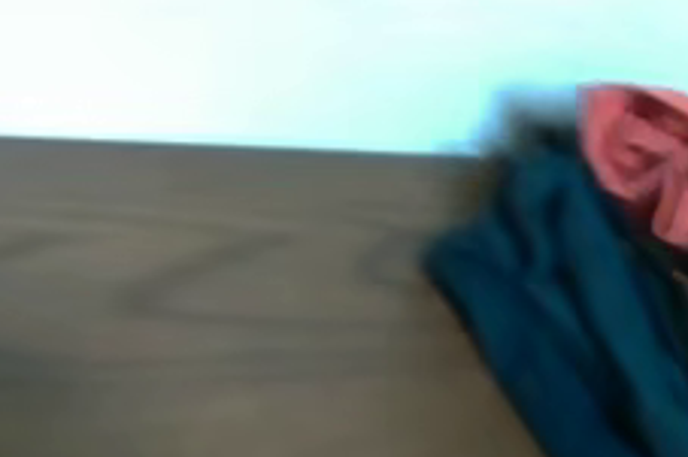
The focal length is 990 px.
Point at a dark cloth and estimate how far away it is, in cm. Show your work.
Pixel: (562, 301)
Endpoints: (516, 409), (677, 302)
Size in the image = sqrt((677 - 516)^2 + (409 - 302)^2) = 193 px
Physical size: about 10.4 cm
Depth = focal length * physical size / size in the image = 990 * 10.4 / 193 = 53.3 cm
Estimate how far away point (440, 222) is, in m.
0.61
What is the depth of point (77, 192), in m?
0.49
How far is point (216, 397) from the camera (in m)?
0.46
